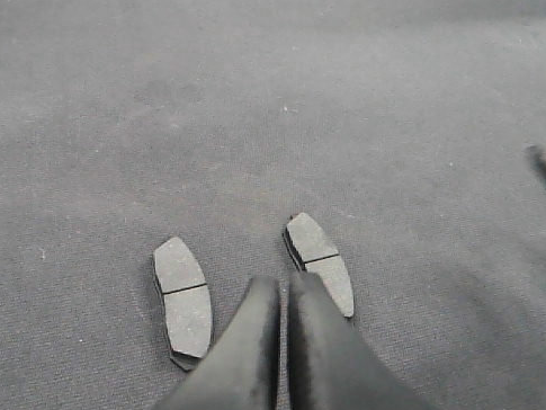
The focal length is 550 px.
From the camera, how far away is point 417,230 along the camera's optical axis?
496mm

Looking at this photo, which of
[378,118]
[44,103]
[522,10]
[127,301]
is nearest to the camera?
[127,301]

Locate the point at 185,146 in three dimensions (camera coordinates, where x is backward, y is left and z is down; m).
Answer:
(-0.528, 0.084, -0.055)

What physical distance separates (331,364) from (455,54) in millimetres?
704

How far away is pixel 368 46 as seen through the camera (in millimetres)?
699

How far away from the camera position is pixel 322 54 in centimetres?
67.1

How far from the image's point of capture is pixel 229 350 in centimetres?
9.3

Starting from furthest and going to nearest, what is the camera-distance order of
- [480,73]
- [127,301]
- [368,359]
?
[480,73] → [127,301] → [368,359]

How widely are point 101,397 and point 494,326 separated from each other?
0.295 m

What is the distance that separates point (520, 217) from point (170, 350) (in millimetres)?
345

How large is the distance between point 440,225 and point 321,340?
435 mm

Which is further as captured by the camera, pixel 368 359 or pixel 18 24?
pixel 18 24

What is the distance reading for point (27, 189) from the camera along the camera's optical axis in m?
0.469

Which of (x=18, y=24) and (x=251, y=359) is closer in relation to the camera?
(x=251, y=359)

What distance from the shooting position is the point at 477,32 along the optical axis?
2.507 feet

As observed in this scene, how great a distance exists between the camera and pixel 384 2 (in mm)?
788

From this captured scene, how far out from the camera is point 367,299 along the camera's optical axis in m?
0.442

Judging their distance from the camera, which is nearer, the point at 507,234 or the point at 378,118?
the point at 507,234

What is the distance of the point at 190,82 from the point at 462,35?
15.62 inches

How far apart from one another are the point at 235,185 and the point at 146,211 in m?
0.083

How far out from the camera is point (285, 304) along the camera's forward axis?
40.0 cm

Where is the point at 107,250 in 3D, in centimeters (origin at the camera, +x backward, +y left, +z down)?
(-43.9, 12.9, 3.5)

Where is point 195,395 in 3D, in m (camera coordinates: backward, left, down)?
(-0.080, 0.011, 0.027)
